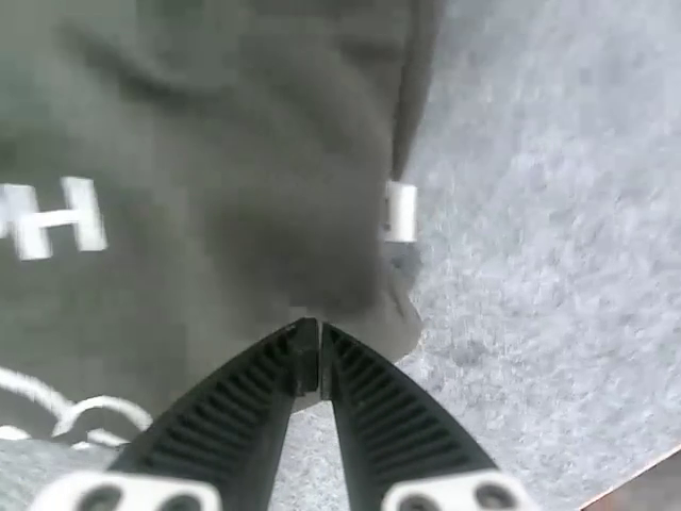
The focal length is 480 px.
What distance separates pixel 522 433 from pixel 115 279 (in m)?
0.18

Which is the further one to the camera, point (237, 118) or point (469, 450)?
point (237, 118)

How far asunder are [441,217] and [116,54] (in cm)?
11.5

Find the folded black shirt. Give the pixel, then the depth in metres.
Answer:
(193, 160), 0.150 metres

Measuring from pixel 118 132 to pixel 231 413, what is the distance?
0.10 m

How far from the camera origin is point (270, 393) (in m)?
0.10

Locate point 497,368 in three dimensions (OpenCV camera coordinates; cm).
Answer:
(6.1, 4.7, 19.9)

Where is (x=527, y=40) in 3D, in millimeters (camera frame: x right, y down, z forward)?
(55, -67, 149)

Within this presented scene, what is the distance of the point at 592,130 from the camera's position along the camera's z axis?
16.0 centimetres

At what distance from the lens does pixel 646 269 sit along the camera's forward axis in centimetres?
18.1

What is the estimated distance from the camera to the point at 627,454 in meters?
0.21

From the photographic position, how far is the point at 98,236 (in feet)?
0.50

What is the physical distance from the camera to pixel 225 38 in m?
0.14

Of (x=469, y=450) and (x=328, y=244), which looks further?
(x=328, y=244)

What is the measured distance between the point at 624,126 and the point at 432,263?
0.08 metres

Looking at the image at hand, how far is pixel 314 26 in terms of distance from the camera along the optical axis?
0.451 feet

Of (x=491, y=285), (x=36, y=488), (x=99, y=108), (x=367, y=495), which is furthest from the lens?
(x=36, y=488)

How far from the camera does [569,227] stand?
0.572ft
